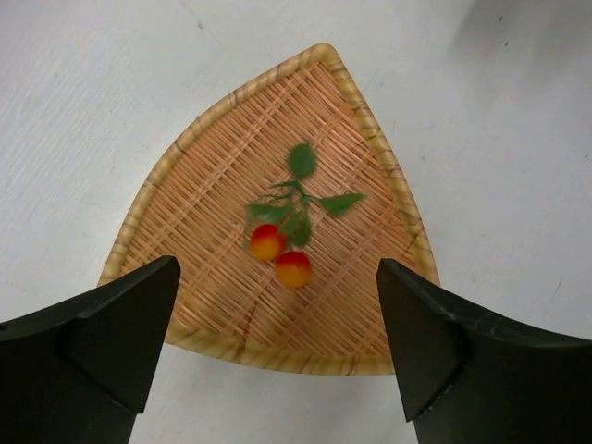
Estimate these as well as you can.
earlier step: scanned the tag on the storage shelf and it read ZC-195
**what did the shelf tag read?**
ZC-195

**Report the depth value at the surface at [14, 112]. Report lengths in cm. Number only.**
25.7

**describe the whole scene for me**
a woven, roughly triangular tray with a lighter rim sits on a pale surface. in the middle of it there's a green leafy sprig with two small red and yellow round fruits. two dark gripper fingers reach in from the bottom corners.

**Length of the straight line joining the surface at [350, 158] and the weave located at [214, 185], in cm? Number only.**
10.1

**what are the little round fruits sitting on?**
a woven tray

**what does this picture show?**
a gripper's view of a wicker tray holding two small red-yellow fruits and some green leaves.

**How much more depth does the surface at [524, 122] have than the surface at [62, 394], in cm? Number only.**
23.0

**How far away does the weave located at [214, 185] sit from the point where this was shot, in cm? Number only.**
26.1

